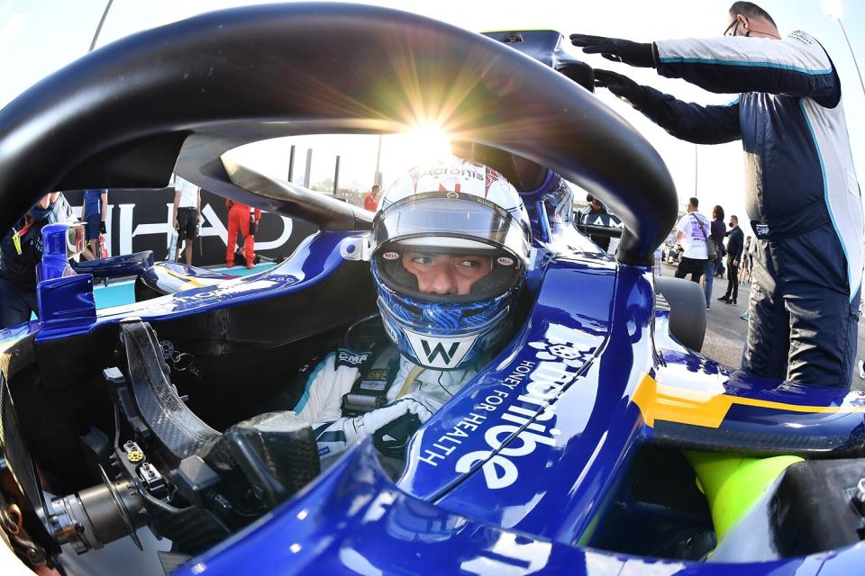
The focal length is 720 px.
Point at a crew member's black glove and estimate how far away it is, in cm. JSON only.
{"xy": [617, 49], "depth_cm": 184.9}
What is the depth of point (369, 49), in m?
0.719
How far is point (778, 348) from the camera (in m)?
2.386
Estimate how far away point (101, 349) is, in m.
1.515
